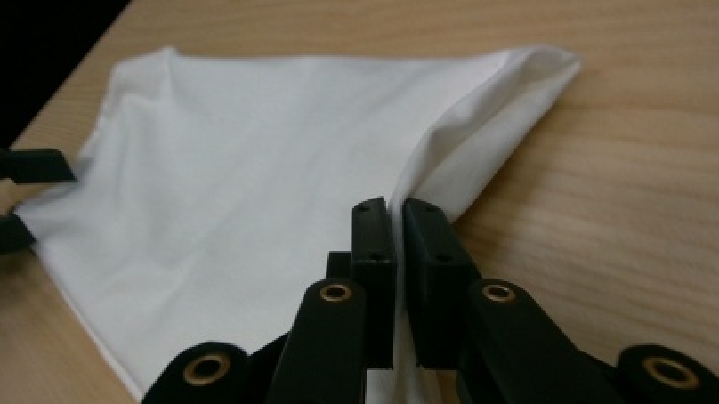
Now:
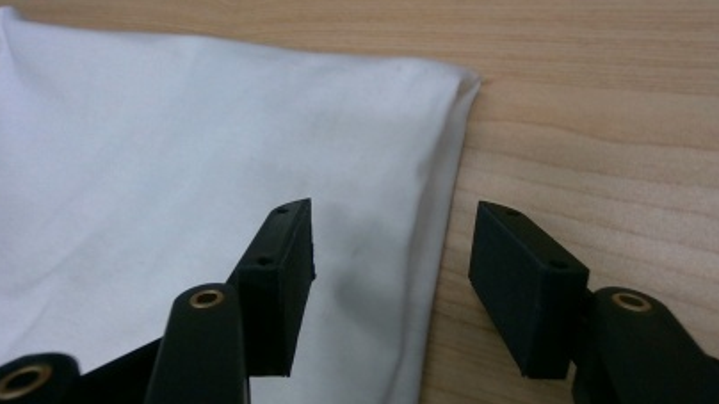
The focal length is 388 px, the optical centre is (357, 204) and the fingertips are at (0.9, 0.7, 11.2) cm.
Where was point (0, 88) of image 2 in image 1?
[161, 109]
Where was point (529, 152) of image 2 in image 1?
[643, 134]
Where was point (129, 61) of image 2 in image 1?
[259, 81]
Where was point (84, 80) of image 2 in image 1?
[224, 99]
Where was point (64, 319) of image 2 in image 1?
[203, 284]
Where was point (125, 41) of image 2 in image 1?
[257, 65]
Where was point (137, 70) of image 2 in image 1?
[265, 88]
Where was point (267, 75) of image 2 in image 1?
[372, 82]
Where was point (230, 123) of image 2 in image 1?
[337, 125]
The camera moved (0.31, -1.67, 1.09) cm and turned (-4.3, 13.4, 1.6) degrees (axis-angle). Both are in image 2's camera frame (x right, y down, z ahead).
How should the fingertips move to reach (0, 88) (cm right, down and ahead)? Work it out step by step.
Match in image 1: (161, 109)
Lens distortion: small
With the camera's turn undone = (161, 109) rotated by (4.3, -13.4, -1.6) degrees = (18, 66)
Disparity in y = 66 − 88 = -22 px
Pixels from centre = 66 − 204 = -138 px
Depth = (focal length × move down − pixels from centre × move ahead) ÷ disparity = (388 × (-1.67) − (-138) × 1.09) ÷ (-22) = (-647.96 − (-150.42)) ÷ (-22) = -497.54 ÷ (-22) = 22.6 cm
Right of the camera = (x − centre x) × depth ÷ focal length = (0 − 357) × 22.6 ÷ 388 = -20.8 cm
Down from the camera = (y − centre y) × depth ÷ focal length = (88 − 204) × 22.6 ÷ 388 = -6.8 cm
From the fingertips = (right, down, depth) − fingertips = (-20.8, -6.8, 22.6) − (0.9, 0.7, 11.2) = (-21.7, -7.5, 11.4) cm
Between the fingers? no
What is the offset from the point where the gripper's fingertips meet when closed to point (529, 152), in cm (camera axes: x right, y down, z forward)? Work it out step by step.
Match in image 1: (643, 134)
Lens distortion: small
With the camera's turn undone = (643, 134) rotated by (4.3, -13.4, -1.6) degrees = (523, 108)
Disparity in y = 108 − 152 = -44 px
Pixels from centre = 108 − 204 = -96 px
Depth = (focal length × move down − pixels from centre × move ahead) ÷ disparity = (388 × (-1.67) − (-96) × 1.09) ÷ (-44) = (-647.96 − (-104.64)) ÷ (-44) = -543.32 ÷ (-44) = 12.3 cm
Right of the camera = (x − centre x) × depth ÷ focal length = (529 − 357) × 12.3 ÷ 388 = 5.5 cm
Down from the camera = (y − centre y) × depth ÷ focal length = (152 − 204) × 12.3 ÷ 388 = -1.6 cm
From the fingertips = (right, down, depth) − fingertips = (5.5, -1.6, 12.3) − (0.9, 0.7, 11.2) = (4.6, -2.3, 1.1) cm
Between the fingers? no
